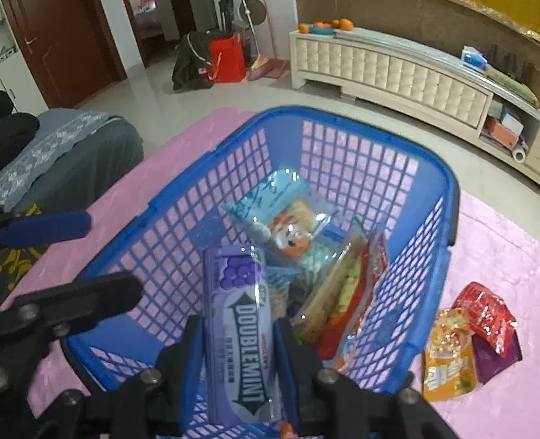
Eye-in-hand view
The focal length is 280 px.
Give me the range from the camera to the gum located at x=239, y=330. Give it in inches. Depth: 4.1 inches.
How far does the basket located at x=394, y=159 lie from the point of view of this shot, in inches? 8.5 inches from the camera.
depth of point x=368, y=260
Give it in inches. Around 7.6 inches.
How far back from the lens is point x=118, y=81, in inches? It's roughly 90.0 inches from the lens.
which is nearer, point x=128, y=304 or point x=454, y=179 I'd say point x=128, y=304.
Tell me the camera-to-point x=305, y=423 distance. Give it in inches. 2.4 inches or so.
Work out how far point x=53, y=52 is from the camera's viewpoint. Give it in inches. Roughly 60.3 inches from the viewpoint.
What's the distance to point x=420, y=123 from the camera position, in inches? It's roughly 51.4 inches from the lens.
